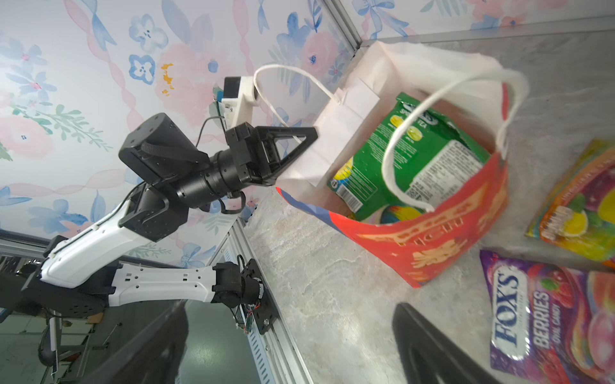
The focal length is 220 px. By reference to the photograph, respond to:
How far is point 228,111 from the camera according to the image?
30.0 cm

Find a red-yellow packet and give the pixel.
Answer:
(579, 213)

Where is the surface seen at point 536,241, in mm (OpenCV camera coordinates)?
(324, 60, 284)

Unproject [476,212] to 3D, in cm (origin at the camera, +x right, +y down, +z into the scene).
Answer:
(15.4, 1.6, 17.8)

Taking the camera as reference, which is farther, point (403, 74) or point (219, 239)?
point (219, 239)

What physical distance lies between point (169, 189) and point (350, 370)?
40.9 cm

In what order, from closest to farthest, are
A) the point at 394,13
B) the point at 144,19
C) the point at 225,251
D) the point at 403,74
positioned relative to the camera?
1. the point at 403,74
2. the point at 144,19
3. the point at 394,13
4. the point at 225,251

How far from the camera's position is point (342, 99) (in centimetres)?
26.8

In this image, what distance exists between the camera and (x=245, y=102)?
296 mm

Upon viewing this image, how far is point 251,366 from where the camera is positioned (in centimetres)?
52.4

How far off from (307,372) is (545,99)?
0.60 metres

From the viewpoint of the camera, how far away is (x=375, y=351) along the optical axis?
36.1 centimetres

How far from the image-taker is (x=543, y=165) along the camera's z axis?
11.99 inches

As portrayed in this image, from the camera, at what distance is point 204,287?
0.48m

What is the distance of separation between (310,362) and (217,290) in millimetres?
239

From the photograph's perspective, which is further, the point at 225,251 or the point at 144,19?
the point at 225,251

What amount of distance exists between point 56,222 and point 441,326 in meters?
0.92

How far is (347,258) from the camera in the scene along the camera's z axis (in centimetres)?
46.1
